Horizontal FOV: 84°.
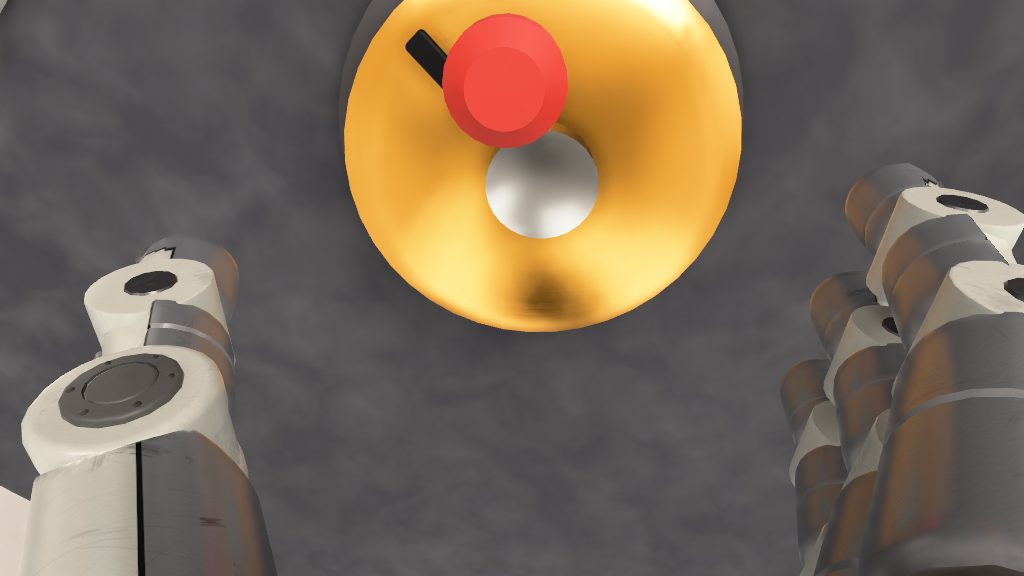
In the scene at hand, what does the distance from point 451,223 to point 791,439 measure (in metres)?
0.277

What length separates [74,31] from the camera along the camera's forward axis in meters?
0.257

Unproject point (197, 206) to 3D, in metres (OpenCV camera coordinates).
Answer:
(-0.166, -0.043, 0.299)

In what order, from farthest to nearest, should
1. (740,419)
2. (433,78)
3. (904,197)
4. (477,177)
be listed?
(740,419) > (477,177) > (433,78) > (904,197)

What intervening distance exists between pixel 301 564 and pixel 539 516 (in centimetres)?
19.8

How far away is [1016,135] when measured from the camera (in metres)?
0.272

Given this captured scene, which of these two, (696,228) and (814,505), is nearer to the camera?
(814,505)

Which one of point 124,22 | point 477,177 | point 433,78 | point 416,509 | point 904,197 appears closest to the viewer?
point 904,197

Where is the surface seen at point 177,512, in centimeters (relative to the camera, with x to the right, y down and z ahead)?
(-4.5, 3.0, 7.6)

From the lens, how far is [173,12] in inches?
9.94

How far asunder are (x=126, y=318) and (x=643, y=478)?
13.71 inches

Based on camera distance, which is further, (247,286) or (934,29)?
(247,286)

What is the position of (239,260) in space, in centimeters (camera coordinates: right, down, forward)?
(-15.1, -1.5, 31.5)

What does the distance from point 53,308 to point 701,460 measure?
0.414 metres

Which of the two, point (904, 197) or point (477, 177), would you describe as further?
point (477, 177)

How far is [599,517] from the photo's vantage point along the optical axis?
0.415m

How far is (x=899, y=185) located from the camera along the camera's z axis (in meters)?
0.129

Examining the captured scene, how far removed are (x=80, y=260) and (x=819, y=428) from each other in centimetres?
36.6

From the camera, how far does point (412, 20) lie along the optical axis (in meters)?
0.207

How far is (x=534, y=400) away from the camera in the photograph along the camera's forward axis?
0.361 m

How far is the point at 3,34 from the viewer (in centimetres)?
25.9

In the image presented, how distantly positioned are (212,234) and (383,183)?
131 millimetres

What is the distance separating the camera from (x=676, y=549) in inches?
17.00
